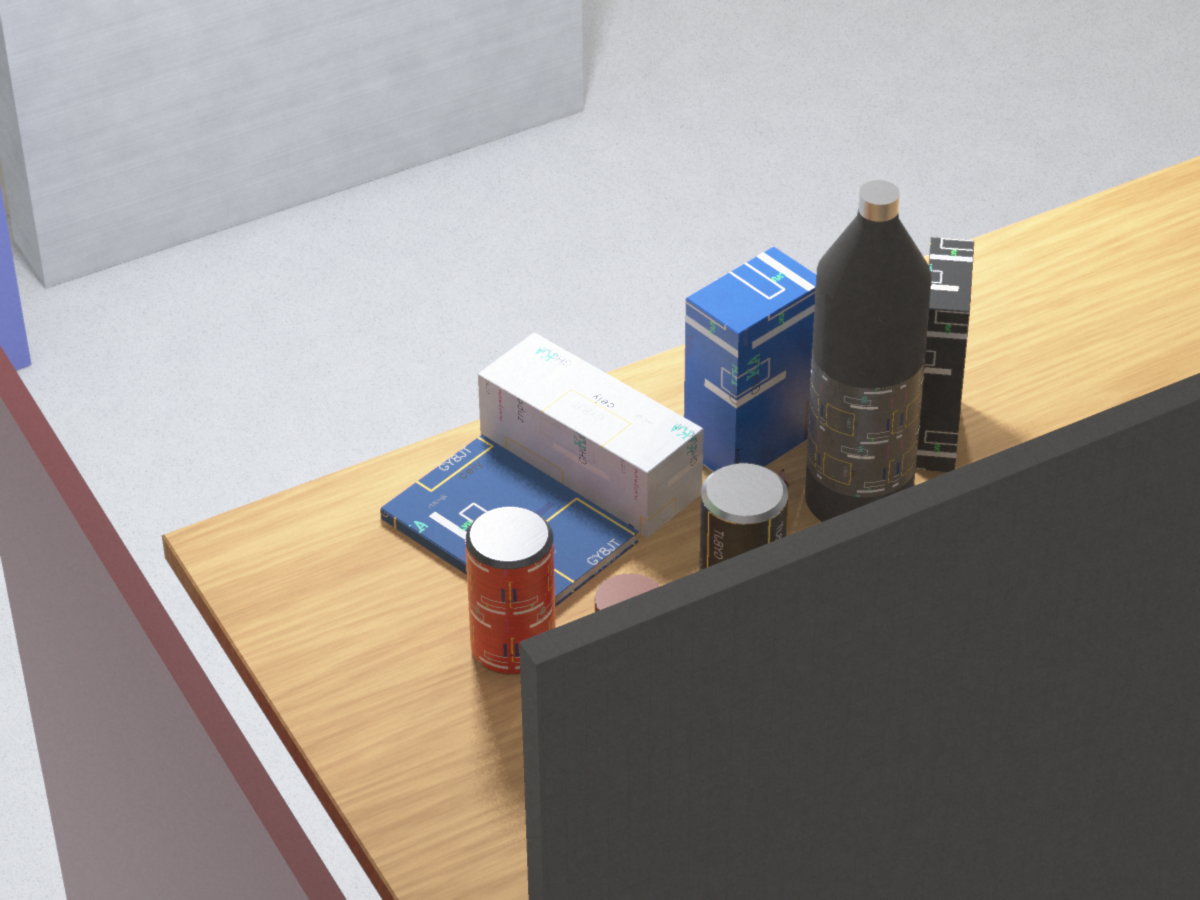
1. I want to know how far the box near (x=945, y=352) is from the camera.
About 8.0 ft
2. In the real world, how long is the can near (x=508, y=584)?
About 0.4 ft
3. In this image, is the can near (x=508, y=584) narrower than 0.5 ft? (yes/no)
Yes
4. Report the point-to-point distance between the can near (x=508, y=584) and the bottle near (x=867, y=359).
About 1.1 ft
5. How much distance separates the camera from the can near (x=508, y=584)?
About 7.5 ft
6. Tell me the distance between the camera and the book.
About 8.2 ft
7. At what distance from the camera does the bottle appear?
About 7.7 ft
